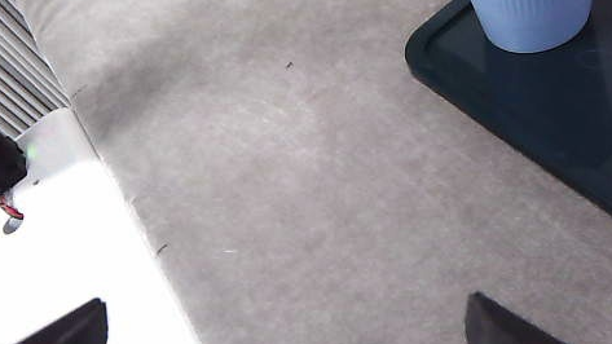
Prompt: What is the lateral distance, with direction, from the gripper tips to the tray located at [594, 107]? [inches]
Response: right 6.0 inches

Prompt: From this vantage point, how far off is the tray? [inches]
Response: 11.4 inches

